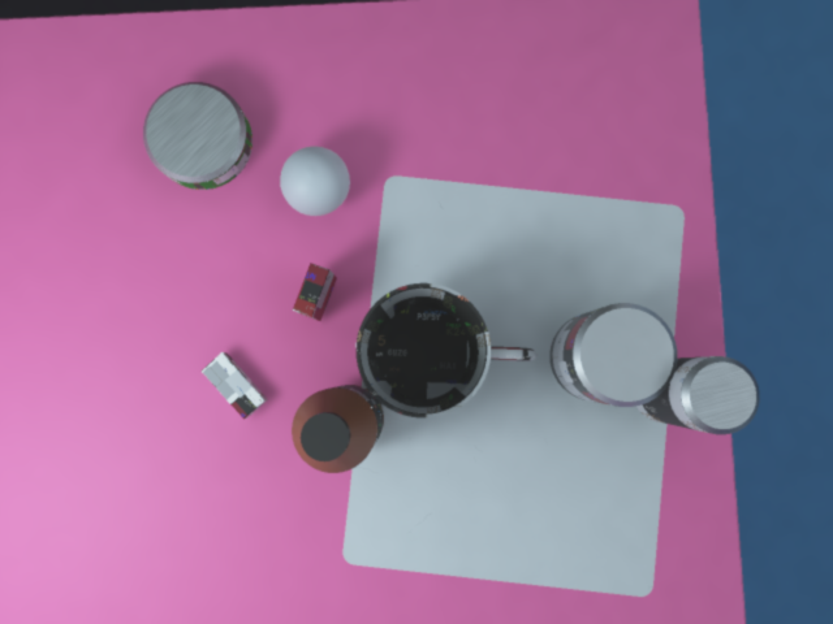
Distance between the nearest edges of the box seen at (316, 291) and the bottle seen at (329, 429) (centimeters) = 5.7cm
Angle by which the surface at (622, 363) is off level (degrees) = 0°
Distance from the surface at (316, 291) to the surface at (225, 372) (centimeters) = 10.9cm
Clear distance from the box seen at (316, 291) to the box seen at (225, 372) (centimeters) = 6.9cm
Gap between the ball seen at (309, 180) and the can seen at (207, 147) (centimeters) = 3.7cm
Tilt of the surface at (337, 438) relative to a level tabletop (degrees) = 0°
